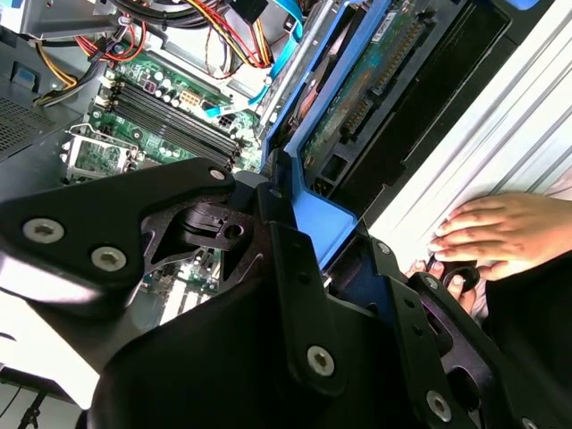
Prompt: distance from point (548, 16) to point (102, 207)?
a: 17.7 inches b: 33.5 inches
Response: a: 17.7 inches

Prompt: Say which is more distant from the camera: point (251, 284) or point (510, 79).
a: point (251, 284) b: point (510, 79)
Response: b: point (510, 79)

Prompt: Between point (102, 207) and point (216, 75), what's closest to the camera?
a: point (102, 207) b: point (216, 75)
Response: a: point (102, 207)

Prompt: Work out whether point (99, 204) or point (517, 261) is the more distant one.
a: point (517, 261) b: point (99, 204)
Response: a: point (517, 261)

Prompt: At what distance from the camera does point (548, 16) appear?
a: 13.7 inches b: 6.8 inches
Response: a: 13.7 inches

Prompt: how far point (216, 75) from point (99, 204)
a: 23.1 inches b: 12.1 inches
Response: b: 12.1 inches

